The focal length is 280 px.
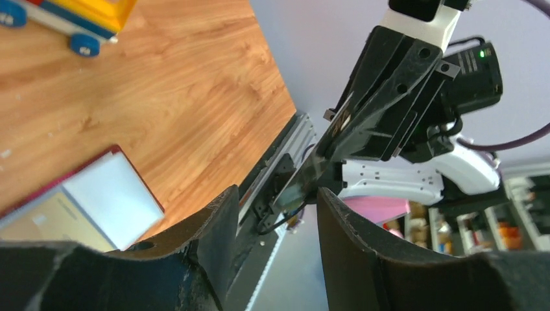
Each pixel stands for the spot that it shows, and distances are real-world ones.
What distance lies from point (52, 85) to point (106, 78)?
2.36 inches

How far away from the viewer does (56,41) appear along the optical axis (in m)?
0.292

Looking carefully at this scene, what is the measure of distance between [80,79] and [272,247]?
1.352 ft

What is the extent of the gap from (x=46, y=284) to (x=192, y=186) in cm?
39.7

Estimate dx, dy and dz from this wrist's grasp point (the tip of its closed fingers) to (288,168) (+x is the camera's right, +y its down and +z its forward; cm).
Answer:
(2.2, 0.6, 50.9)

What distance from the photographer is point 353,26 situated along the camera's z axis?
651 mm

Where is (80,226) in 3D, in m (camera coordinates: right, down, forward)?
(-0.194, 0.066, 0.269)

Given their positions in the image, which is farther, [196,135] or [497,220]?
[497,220]

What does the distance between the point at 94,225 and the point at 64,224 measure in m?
0.026

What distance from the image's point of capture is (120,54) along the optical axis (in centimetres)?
35.2

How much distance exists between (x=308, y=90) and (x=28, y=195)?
0.644 meters

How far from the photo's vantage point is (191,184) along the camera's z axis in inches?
16.20

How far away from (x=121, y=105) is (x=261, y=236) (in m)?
0.322

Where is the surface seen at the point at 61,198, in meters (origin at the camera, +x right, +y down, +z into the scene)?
(-0.206, 0.038, 0.261)

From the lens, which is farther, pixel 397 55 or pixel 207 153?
pixel 207 153

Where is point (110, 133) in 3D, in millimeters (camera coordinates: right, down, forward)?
(-197, -29, 323)

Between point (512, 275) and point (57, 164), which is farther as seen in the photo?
point (57, 164)

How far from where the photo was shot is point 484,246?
4002 mm

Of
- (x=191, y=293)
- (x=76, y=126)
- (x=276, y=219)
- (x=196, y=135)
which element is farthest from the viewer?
(x=276, y=219)

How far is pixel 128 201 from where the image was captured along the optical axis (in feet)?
0.999

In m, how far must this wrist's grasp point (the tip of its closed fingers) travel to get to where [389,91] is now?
0.125

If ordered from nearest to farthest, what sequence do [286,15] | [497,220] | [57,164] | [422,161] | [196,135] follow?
[57,164] < [422,161] < [196,135] < [286,15] < [497,220]

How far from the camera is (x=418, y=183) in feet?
1.698

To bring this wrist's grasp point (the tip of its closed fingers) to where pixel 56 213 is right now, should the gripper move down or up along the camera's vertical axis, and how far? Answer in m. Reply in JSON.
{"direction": "down", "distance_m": 0.034}

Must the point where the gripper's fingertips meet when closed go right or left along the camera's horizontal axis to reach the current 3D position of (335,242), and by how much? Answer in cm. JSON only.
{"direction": "right", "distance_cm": 2.1}

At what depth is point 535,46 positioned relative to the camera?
563mm

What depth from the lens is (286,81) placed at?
2.553 ft
